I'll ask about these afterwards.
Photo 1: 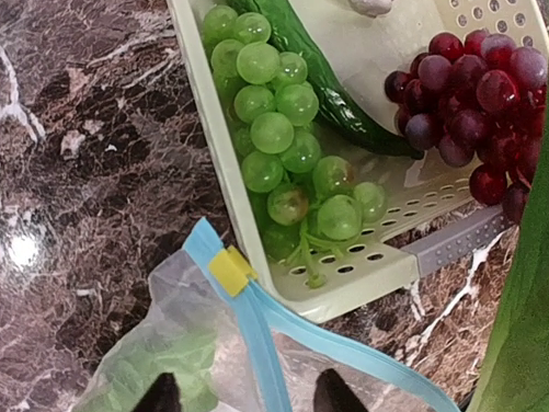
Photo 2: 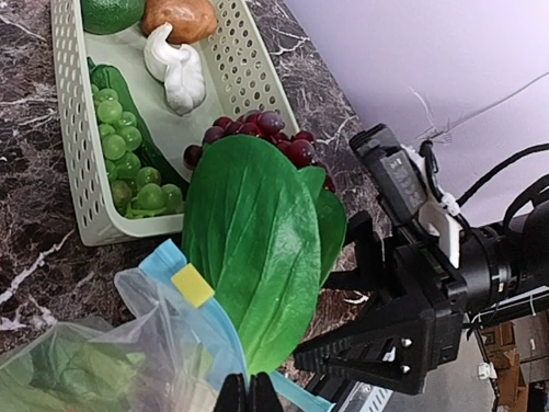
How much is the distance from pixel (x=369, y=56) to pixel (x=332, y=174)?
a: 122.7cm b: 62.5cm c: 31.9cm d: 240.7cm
c: 31.9cm
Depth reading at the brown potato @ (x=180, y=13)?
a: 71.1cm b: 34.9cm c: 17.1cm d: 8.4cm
b: 34.9cm
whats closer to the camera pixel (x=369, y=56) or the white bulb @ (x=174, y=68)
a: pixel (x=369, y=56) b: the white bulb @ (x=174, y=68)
b: the white bulb @ (x=174, y=68)
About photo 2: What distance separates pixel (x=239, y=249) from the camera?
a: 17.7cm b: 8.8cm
a: 17.7cm
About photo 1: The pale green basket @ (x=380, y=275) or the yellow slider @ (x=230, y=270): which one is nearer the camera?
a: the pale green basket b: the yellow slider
b: the yellow slider
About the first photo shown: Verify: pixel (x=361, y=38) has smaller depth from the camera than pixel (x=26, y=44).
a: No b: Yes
a: No
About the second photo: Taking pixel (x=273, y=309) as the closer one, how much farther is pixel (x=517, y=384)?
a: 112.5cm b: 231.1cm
b: 231.1cm
